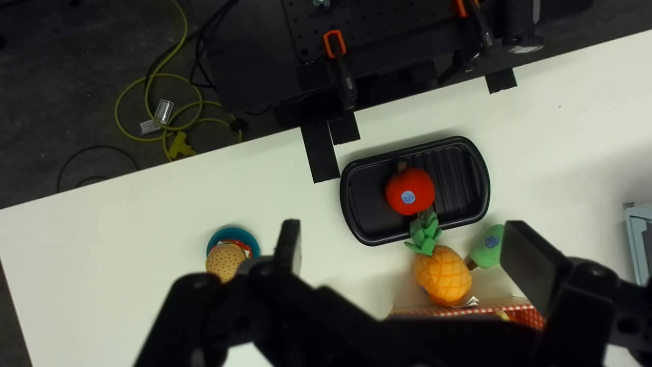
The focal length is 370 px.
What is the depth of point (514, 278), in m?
0.15
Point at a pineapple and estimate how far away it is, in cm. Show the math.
Position in the image: (442, 274)
Endpoints: (411, 222), (459, 302)
Span in the image = √((459 − 411)² + (302 − 222)²) = 93 px
True span ≈ 14.7 cm
Depth = focal length × true span / span in the image = 370 × 14.7 / 93 = 58.5 cm
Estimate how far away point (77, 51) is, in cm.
150.6
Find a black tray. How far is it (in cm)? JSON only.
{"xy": [449, 158], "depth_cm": 65.7}
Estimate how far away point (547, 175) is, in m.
0.66
